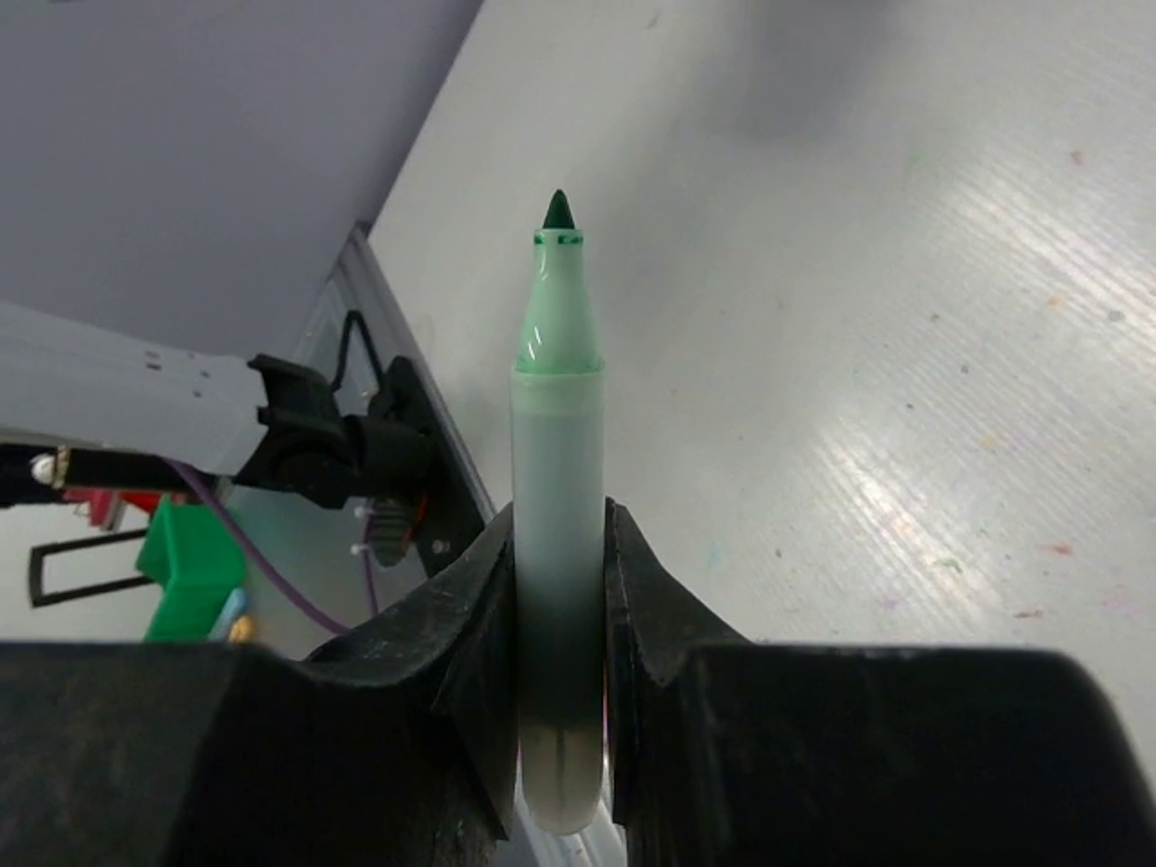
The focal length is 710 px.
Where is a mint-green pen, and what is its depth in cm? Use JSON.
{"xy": [555, 380], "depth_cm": 10.0}
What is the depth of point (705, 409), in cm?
38.3
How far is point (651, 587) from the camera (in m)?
0.097
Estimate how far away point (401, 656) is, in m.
0.073
